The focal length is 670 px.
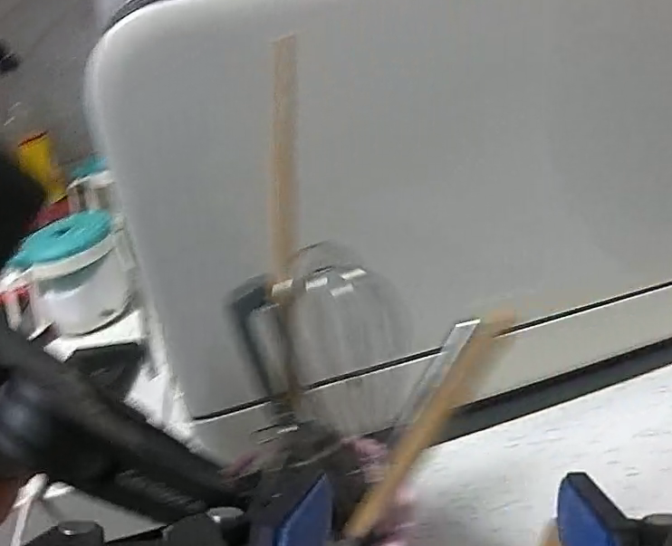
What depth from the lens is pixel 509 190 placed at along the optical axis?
349 millimetres

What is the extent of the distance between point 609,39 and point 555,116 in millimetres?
52

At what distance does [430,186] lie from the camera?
338mm

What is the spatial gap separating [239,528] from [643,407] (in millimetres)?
366

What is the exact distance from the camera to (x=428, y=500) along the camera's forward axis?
0.362 meters

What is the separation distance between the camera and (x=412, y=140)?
1.068 feet

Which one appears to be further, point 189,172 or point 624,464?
point 624,464

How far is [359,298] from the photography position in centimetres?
35.5

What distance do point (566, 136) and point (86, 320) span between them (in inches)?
18.27

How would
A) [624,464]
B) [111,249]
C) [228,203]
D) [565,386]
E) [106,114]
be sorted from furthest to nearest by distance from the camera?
[111,249] → [565,386] → [624,464] → [228,203] → [106,114]

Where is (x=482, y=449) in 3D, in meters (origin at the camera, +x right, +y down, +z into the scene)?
(0.087, 0.106, 0.391)

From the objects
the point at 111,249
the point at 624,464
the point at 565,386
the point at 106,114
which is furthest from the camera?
the point at 111,249

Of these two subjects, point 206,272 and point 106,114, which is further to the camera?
point 206,272

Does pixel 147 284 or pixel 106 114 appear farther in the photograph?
pixel 147 284

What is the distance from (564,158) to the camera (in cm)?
34.8

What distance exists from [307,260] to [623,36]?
0.205 metres

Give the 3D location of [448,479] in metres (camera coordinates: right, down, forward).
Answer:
(0.063, 0.119, 0.374)

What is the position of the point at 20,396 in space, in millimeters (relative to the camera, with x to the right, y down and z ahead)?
(-90, 32, 175)

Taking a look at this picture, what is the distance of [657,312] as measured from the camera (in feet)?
1.337

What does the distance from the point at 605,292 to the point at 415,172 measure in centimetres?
15.1

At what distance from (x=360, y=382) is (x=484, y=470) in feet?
0.292

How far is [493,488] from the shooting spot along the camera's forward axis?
0.361 meters

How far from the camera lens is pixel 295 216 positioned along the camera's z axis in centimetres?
32.9
